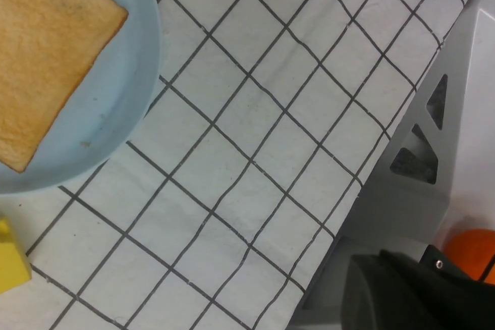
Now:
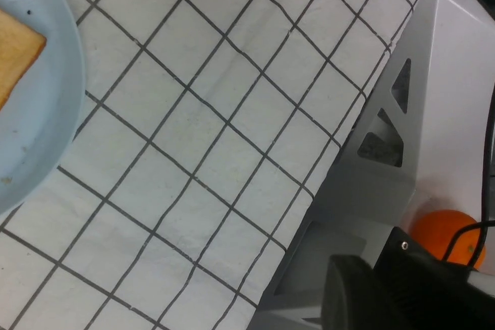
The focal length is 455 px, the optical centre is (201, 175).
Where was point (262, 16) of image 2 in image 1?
[322, 9]
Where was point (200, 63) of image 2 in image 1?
[262, 52]
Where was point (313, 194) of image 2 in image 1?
[362, 185]
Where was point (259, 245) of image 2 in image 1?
[311, 232]
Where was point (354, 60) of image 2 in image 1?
[408, 56]
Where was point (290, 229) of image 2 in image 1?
[340, 219]
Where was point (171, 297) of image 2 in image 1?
[226, 276]
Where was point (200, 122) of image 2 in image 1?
[259, 108]
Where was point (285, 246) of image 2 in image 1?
[336, 235]
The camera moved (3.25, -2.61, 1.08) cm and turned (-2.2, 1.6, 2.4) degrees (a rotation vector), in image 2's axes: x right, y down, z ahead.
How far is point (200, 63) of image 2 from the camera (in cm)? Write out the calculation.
Same point in image 1: (262, 52)
Lens distortion: small
With the camera's turn undone = (262, 52) rotated by (2.2, -1.6, -2.4) degrees = (244, 31)
Parallax in x = 244 - 200 = 44 px
Pixels from centre = 244 - 201 = 43 px
Depth = (focal length * move right - pixels from centre * move ahead) / parallax = (455 * 3.25 - 43 * 1.08) / 44 = (1478.75 - 46.44) / 44 = 1432.31 / 44 = 32.6 cm
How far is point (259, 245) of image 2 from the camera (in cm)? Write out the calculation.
Same point in image 1: (311, 232)
Lens distortion: small
With the camera's turn undone = (311, 232) rotated by (2.2, -1.6, -2.4) degrees = (299, 210)
Parallax in x = 299 - 259 = 40 px
Pixels from centre = 299 - 201 = 98 px
Depth = (focal length * move right - pixels from centre * move ahead) / parallax = (455 * 3.25 - 98 * 1.08) / 40 = (1478.75 - 105.84) / 40 = 1372.91 / 40 = 34.3 cm
